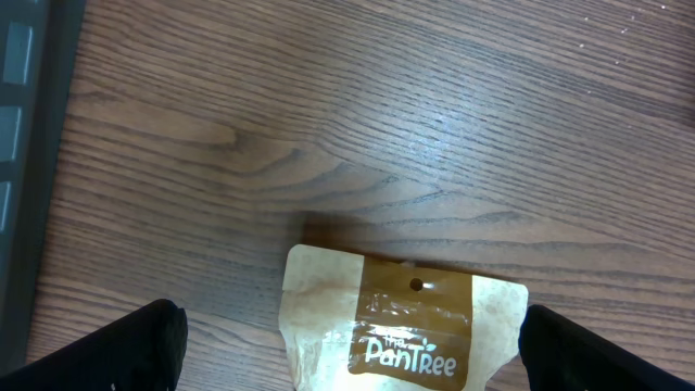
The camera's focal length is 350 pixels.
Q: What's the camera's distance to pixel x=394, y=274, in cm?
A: 20.7 cm
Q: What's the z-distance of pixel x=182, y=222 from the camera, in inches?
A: 8.7 in
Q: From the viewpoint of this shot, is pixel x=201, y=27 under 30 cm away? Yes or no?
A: yes
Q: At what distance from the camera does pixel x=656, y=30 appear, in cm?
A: 21.2 cm
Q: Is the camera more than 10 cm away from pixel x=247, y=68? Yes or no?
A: yes
